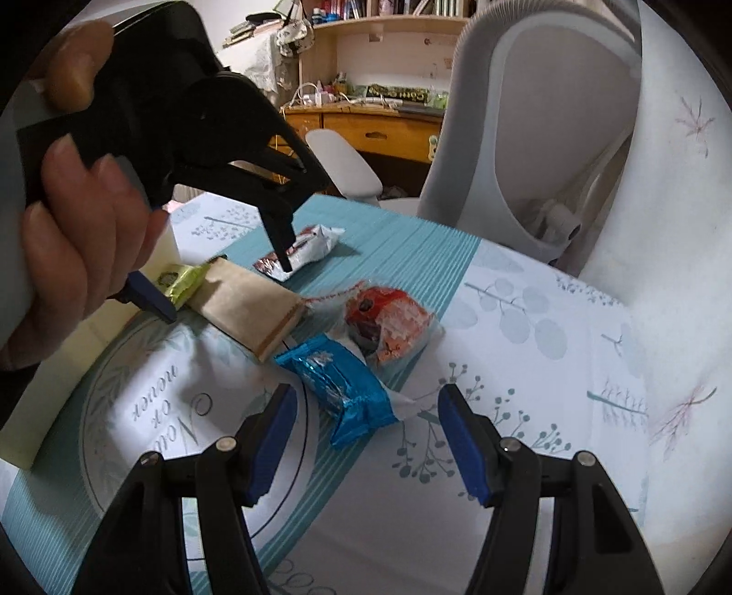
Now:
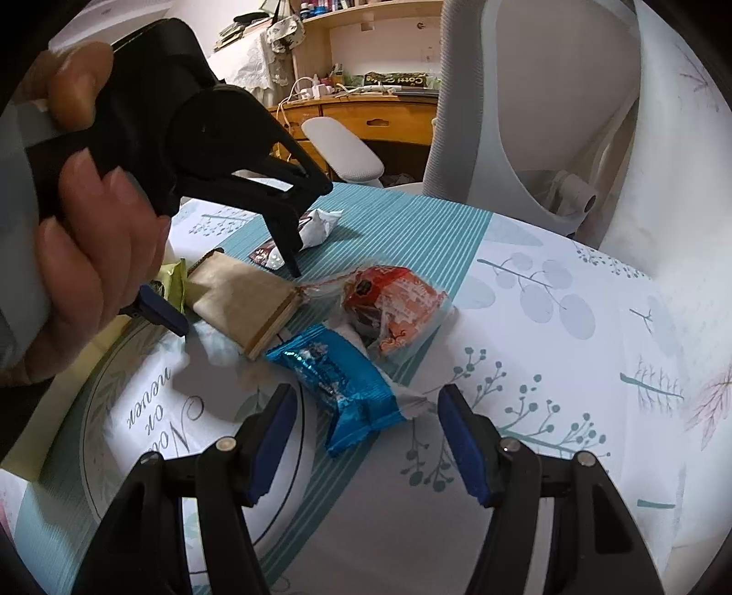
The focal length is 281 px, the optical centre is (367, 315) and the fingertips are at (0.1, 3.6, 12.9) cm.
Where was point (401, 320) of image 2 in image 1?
[396, 336]
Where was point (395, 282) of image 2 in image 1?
[393, 302]
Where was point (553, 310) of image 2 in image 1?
[529, 332]
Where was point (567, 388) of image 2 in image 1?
[538, 402]
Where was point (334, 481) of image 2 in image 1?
[334, 472]
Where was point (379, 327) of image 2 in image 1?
[378, 341]
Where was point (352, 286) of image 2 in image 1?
[354, 303]
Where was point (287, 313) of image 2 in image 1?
[293, 322]
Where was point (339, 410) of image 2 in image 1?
[344, 409]
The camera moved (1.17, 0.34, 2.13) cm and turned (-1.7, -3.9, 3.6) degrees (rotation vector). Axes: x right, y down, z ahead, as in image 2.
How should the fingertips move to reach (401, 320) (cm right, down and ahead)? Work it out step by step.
Same point in image 1: (396, 336)
Lens distortion: small
With the camera's turn undone = (396, 336) rotated by (1.7, 3.9, -3.6) degrees = (416, 325)
Disparity in x = 416 - 401 = 15 px
Pixels from centre = 416 - 367 = 49 px
Depth = (focal length * move right - pixels from centre * move ahead) / disparity = (281 * 1.17 - 49 * 2.13) / 15 = (328.77 - 104.37) / 15 = 224.4 / 15 = 15.0 cm
Right of the camera = (x - centre x) * depth / focal length = (401 - 367) * 15.0 / 281 = 1.8 cm
Down from the camera = (y - centre y) * depth / focal length = (320 - 315) * 15.0 / 281 = 0.3 cm
Offset = (right, down, depth) - fingertips = (1.8, 0.3, 15.0) - (0.1, 3.6, 12.9) = (1.7, -3.3, 2.1) cm
Between the fingers? no
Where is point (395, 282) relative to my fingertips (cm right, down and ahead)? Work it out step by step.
Same point in image 1: (393, 302)
Lens distortion: small
With the camera's turn undone = (393, 302) rotated by (1.7, 3.9, -3.6) degrees = (411, 291)
Disparity in x = 411 - 395 = 16 px
Pixels from centre = 411 - 367 = 44 px
Depth = (focal length * move right - pixels from centre * move ahead) / disparity = (281 * 1.17 - 44 * 2.13) / 16 = (328.77 - 93.72) / 16 = 235.05 / 16 = 14.7 cm
Right of the camera = (x - centre x) * depth / focal length = (395 - 367) * 14.7 / 281 = 1.5 cm
Down from the camera = (y - centre y) * depth / focal length = (282 - 315) * 14.7 / 281 = -1.7 cm
Offset = (right, down, depth) - fingertips = (1.5, -1.7, 14.7) - (0.1, 3.6, 12.9) = (1.4, -5.3, 1.8) cm
Between the fingers? no
